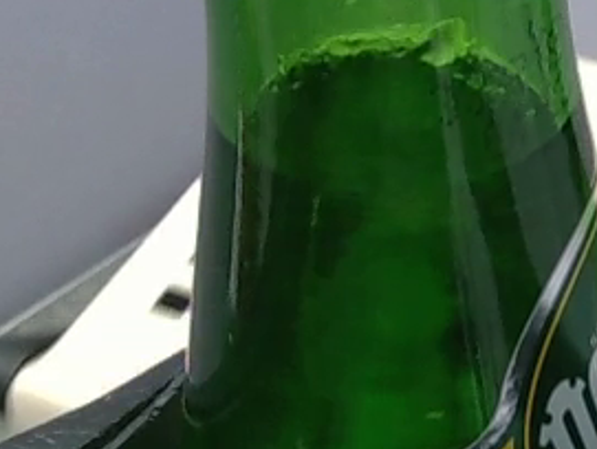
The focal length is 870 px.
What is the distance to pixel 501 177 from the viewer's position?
2.63 inches

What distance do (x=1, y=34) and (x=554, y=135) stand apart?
32.30 inches

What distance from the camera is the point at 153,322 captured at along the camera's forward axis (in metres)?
0.31

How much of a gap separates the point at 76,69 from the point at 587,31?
0.51m

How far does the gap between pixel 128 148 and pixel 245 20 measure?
929 millimetres

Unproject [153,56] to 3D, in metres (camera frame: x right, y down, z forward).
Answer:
(-0.146, -0.174, 0.944)

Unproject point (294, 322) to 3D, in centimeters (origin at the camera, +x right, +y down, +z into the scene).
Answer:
(0.0, 0.8, 7.4)

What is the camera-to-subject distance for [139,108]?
964 millimetres

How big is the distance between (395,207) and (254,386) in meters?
0.02

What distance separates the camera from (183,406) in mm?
116

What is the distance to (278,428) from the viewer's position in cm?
7.9

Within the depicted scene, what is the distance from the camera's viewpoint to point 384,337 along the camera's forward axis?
0.233ft

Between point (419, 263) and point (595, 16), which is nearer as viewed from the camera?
point (419, 263)

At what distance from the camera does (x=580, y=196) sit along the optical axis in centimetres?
7.3

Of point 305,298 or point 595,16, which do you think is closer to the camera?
point 305,298

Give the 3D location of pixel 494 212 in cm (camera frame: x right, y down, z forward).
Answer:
(1.6, -0.1, 6.8)

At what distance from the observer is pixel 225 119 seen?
0.07m

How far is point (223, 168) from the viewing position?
0.07 meters
